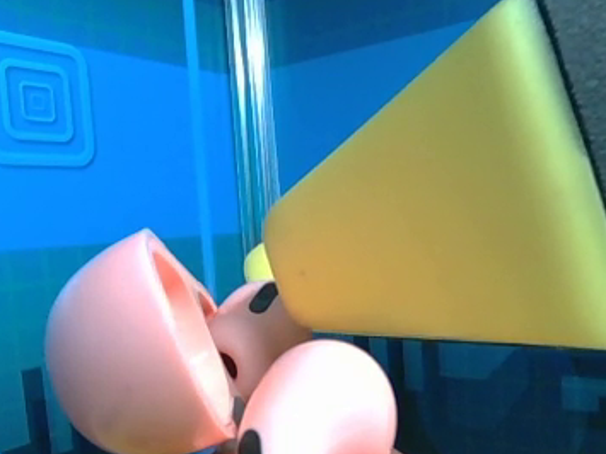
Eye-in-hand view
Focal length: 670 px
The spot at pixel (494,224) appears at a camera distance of 2.6 inches.
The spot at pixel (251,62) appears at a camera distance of 32.0 inches.
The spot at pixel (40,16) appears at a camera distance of 24.6 inches.
